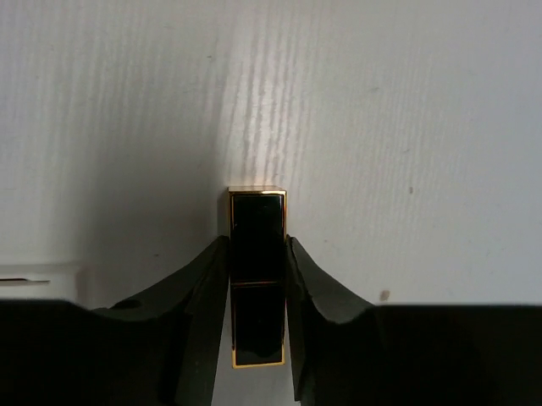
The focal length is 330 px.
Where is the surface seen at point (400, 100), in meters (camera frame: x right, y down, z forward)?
(0.062, -0.051, 0.157)

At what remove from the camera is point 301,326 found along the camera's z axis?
80 millimetres

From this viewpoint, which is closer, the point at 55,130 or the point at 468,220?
the point at 55,130

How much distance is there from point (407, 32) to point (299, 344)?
14.6cm

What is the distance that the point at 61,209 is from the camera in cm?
13.6

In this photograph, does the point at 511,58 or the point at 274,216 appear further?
the point at 511,58

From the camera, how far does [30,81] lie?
127mm

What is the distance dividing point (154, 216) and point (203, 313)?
67mm

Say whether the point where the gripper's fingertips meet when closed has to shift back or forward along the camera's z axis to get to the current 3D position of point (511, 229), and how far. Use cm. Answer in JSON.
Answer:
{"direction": "forward", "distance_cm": 2.9}

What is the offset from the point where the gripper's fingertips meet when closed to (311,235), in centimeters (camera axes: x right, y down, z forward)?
(2.5, -0.4, 0.8)

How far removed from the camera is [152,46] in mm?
134

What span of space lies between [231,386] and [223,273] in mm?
74

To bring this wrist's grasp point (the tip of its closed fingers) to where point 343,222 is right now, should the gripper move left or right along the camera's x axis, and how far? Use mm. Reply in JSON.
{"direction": "right", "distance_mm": 41}

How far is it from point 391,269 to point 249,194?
88 millimetres

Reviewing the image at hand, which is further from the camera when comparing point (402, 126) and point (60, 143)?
point (402, 126)

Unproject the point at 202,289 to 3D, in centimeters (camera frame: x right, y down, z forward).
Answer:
(-1.9, 2.2, 9.0)

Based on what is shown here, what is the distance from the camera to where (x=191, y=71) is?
13.8 centimetres

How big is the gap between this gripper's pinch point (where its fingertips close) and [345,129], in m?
0.067

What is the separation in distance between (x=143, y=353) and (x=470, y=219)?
0.175 metres

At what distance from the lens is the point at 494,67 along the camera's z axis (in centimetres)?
16.3

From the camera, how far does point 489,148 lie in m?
0.169

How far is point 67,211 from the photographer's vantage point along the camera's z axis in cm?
13.6

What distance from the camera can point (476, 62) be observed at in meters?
0.161

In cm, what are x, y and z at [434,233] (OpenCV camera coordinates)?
(8.4, 1.3, 17.0)

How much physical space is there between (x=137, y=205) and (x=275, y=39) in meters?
0.093
